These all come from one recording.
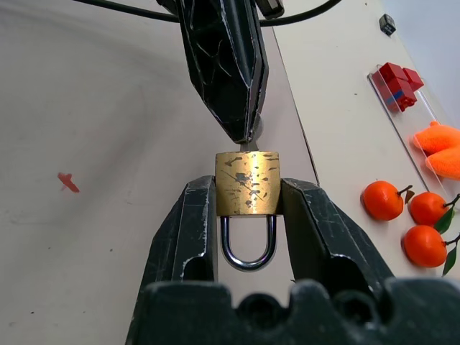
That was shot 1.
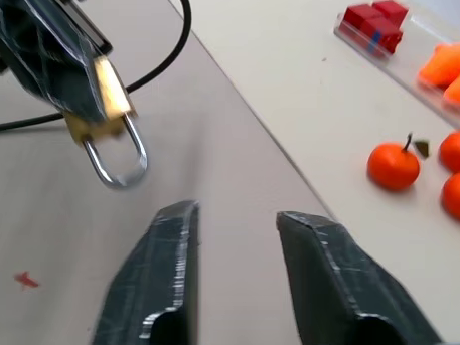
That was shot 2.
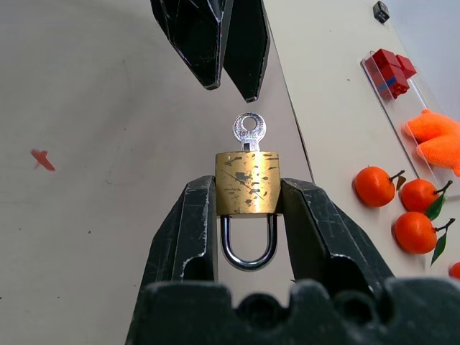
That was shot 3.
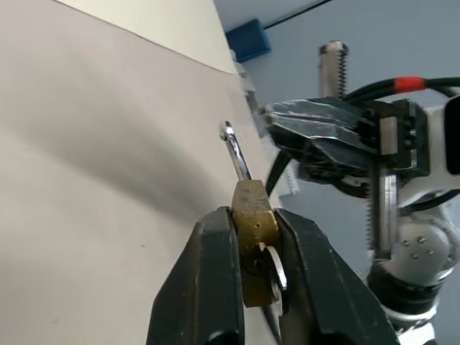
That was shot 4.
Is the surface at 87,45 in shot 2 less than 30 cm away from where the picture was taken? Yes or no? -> yes
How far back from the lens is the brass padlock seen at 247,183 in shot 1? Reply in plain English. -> Depth: 9.7 cm.
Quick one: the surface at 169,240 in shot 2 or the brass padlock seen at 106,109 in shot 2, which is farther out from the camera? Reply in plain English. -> The brass padlock seen at 106,109 in shot 2 lies farther out.
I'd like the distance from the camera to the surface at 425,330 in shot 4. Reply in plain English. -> Estimated at 35.2 cm.
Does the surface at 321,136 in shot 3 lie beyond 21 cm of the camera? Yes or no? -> yes
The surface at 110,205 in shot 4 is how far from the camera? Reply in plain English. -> I'd say 24.9 cm.
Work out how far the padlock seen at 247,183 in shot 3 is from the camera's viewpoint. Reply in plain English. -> I'd say 9.6 cm.
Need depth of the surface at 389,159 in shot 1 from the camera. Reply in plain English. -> It's roughly 36.9 cm from the lens.
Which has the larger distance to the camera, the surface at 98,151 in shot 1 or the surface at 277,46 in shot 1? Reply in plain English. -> The surface at 277,46 in shot 1.
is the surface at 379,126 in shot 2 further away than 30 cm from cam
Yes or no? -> yes
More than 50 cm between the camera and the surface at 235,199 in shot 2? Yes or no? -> no
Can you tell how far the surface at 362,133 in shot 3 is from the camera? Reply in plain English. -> About 35.5 cm from the camera.
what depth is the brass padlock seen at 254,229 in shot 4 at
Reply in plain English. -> Roughly 9.1 cm.
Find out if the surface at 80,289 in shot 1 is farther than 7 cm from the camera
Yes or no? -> yes
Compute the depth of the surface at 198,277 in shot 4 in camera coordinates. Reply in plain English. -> 6.8 cm from the camera.
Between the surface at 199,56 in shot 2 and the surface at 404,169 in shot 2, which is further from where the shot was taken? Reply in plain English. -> The surface at 199,56 in shot 2.
